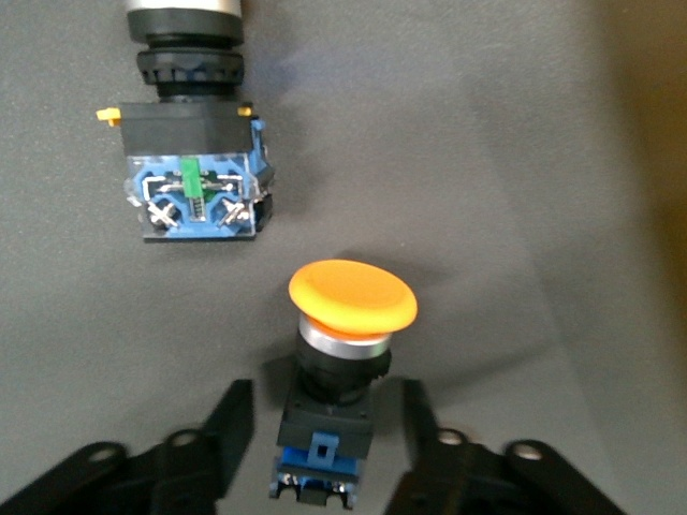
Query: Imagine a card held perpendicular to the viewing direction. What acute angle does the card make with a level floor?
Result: 16°
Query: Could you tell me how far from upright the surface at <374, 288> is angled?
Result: 14°
